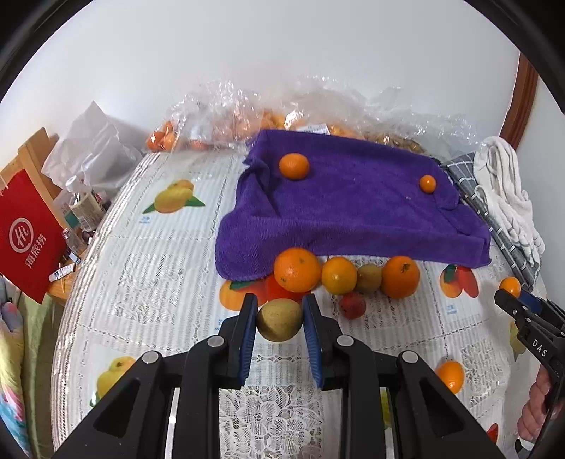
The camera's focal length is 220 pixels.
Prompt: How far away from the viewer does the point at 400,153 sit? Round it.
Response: Around 32 centimeters.

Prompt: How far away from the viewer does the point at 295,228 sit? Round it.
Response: Around 19 centimeters.

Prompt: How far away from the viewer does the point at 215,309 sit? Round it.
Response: Around 18 centimeters.

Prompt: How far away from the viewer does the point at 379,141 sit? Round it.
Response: Around 36 centimeters.

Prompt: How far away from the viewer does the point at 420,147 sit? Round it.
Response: Around 36 centimeters.

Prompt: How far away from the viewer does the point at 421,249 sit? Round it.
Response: Around 21 centimeters.

